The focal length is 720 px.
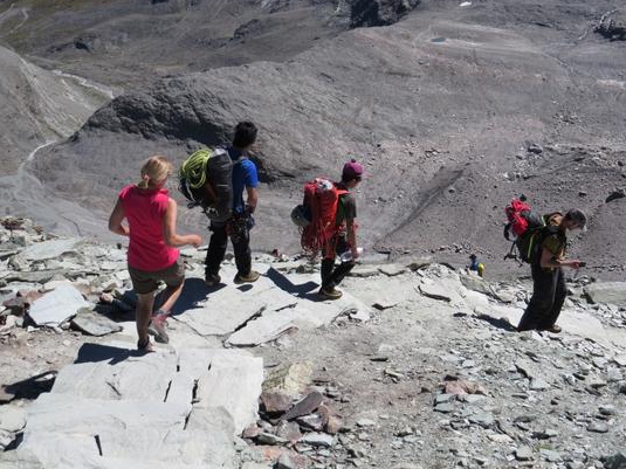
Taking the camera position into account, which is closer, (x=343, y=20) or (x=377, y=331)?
(x=377, y=331)

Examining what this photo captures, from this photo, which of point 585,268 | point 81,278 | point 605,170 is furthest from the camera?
point 605,170

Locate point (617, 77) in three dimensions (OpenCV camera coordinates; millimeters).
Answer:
(10967, -5655, 26006)

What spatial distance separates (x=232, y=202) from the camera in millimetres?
7594

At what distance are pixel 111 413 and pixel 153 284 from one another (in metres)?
1.29

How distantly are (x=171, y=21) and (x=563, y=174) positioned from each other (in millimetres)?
48106

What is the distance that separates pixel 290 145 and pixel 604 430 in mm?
16958

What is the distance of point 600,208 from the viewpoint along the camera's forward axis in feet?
58.4

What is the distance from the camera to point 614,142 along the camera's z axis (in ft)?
70.1

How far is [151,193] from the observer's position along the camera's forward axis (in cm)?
551

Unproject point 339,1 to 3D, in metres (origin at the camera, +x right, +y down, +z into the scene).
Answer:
(1.88, -16.25, 49.88)

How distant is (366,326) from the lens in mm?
7890

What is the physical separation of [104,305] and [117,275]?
1649 mm

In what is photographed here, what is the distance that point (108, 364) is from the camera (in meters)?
5.83

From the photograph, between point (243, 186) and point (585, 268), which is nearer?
point (243, 186)

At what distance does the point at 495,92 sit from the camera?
25.0 meters

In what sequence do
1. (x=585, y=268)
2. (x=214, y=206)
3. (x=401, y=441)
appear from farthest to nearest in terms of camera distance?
(x=585, y=268) → (x=214, y=206) → (x=401, y=441)

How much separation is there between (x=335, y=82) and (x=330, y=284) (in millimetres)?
17539

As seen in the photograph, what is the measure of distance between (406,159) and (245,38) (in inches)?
1197

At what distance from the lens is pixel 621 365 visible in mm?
7929

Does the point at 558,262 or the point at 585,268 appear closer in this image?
the point at 558,262

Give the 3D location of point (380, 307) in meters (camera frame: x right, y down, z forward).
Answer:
(0.81, 0.87, 8.58)

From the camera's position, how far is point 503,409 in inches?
232
